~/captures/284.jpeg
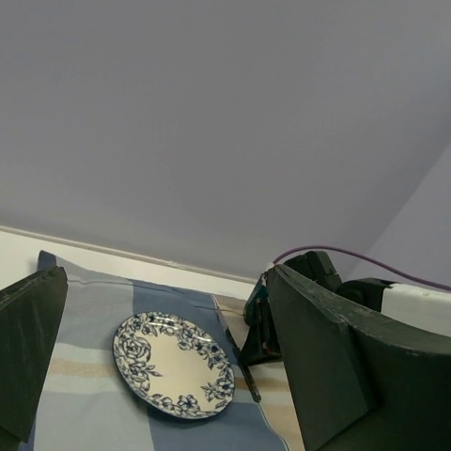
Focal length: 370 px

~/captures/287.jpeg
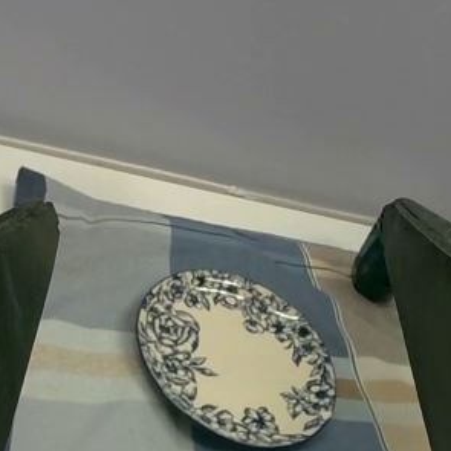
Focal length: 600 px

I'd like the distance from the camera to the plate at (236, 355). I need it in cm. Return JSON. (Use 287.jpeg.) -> {"result_cm": 60.7}
